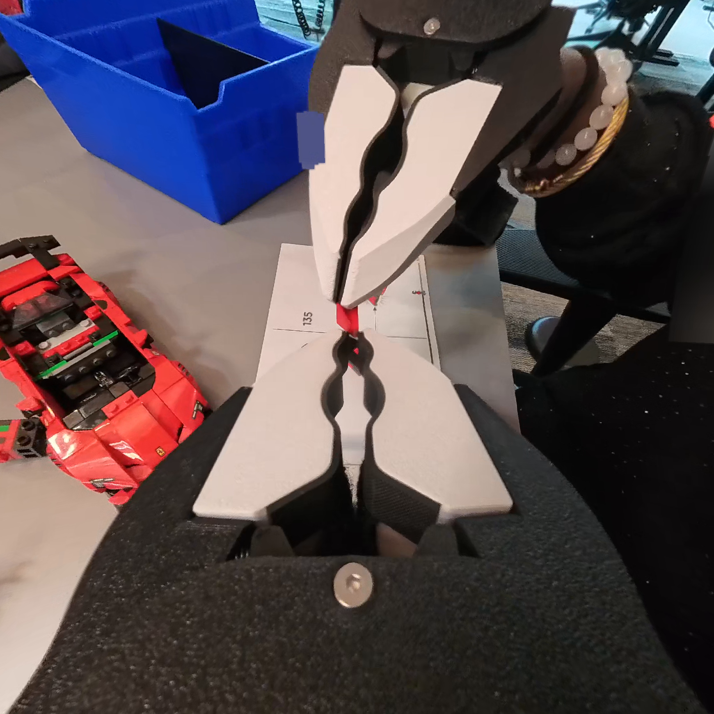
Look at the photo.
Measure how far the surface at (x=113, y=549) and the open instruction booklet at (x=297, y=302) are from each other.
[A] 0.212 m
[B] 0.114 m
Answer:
A
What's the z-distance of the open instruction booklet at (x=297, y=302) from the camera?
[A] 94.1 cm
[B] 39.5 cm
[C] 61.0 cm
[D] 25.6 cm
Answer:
D
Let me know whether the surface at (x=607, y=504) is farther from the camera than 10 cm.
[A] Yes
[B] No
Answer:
A
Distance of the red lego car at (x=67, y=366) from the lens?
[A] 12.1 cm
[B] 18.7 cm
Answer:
B
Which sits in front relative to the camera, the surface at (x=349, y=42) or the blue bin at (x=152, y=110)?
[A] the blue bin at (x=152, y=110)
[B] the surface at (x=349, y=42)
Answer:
B
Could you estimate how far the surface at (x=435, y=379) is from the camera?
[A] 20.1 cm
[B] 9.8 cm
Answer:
B
